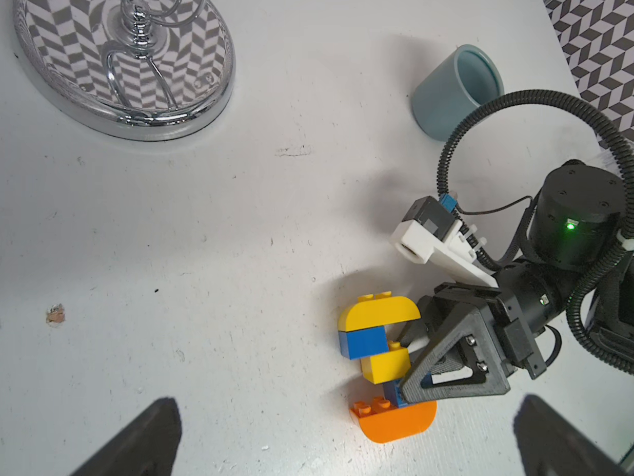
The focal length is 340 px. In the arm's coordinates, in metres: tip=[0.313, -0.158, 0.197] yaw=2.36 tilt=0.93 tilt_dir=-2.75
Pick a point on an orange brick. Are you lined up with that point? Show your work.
Orange brick: at (398, 423)
Where the gripper would land if lowered straight down: (207, 368)
Offset right in the picture ≈ 0.141 m
Offset up in the picture ≈ -0.038 m
Picture right, in the arm's axes = (cos(yaw), sin(yaw)) = (cos(2.36), sin(2.36)) = (-0.710, 0.704)
Picture up, in the arm's axes = (-sin(yaw), cos(yaw)) = (-0.704, -0.710)
Move = offset right * picture right + offset up * picture up = 0.141 * (-0.710, 0.704) + (-0.038) * (-0.704, -0.710) = (-0.073, 0.126) m
Target = tip + move = (0.313, -0.158) + (-0.073, 0.126) = (0.240, -0.032) m
Length of the move = sqrt((-0.073)^2 + 0.126^2) = 0.146 m
Lined up (within 0.02 m)? 0.146 >= 0.02, so no
